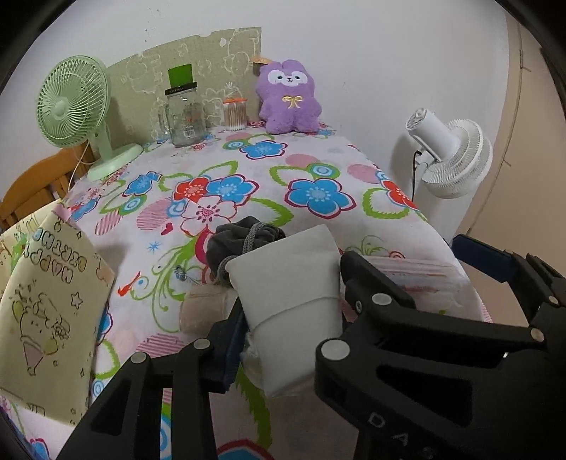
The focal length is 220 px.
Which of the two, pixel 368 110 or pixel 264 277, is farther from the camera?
pixel 368 110

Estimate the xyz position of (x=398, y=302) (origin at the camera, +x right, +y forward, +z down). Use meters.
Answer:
(0.041, 0.069, 0.020)

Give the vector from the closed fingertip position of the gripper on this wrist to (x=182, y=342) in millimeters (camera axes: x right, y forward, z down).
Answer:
(-72, 0, 32)

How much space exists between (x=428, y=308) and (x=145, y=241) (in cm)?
27.7

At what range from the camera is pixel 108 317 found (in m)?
0.137

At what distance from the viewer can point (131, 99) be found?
0.380m

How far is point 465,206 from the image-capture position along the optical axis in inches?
33.84

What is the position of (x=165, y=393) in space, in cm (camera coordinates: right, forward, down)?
(-7.9, 10.3, 9.6)

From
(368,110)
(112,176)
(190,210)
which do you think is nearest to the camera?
(190,210)

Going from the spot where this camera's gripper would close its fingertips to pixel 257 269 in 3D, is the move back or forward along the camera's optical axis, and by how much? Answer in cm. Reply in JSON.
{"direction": "back", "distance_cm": 2.9}

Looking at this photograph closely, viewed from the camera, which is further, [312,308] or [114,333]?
[114,333]

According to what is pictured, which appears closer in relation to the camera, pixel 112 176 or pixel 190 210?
pixel 190 210

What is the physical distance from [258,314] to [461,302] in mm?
176

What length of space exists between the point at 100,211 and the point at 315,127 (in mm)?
449

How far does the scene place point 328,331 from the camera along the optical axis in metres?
0.085

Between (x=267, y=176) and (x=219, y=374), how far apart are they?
261 millimetres

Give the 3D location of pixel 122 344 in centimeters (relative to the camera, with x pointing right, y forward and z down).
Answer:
(-12.8, 12.3, 7.6)

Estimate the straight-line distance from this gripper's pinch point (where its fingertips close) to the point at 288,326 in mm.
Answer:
44

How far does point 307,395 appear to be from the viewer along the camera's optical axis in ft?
0.356

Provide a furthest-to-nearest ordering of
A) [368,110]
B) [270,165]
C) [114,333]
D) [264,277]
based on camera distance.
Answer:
[368,110] > [270,165] > [114,333] > [264,277]

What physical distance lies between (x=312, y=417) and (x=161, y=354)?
0.354 ft

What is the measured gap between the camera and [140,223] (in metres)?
0.223

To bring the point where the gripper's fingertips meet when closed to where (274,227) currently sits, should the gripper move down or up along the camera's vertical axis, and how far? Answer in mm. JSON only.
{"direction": "up", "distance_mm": 49}

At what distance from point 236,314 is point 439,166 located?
67.0 centimetres

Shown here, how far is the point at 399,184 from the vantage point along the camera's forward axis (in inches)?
29.58

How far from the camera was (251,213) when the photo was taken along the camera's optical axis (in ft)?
0.744

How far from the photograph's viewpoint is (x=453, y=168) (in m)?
0.436
